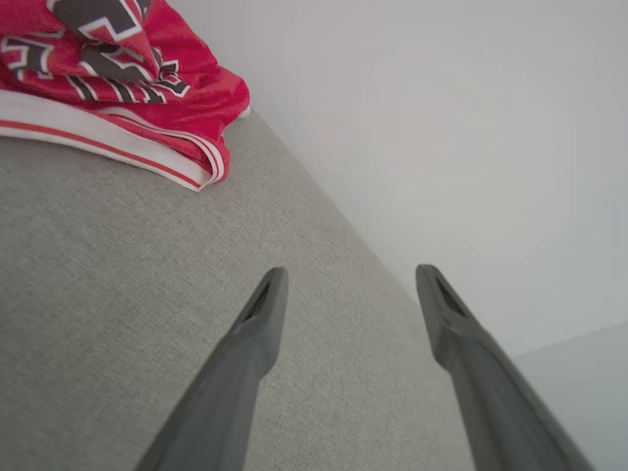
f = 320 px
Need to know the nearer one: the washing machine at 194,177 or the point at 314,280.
I can't find the washing machine in this picture.
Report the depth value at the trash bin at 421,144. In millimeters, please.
I don't see any trash bin in this image.
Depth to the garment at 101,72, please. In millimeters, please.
192 mm
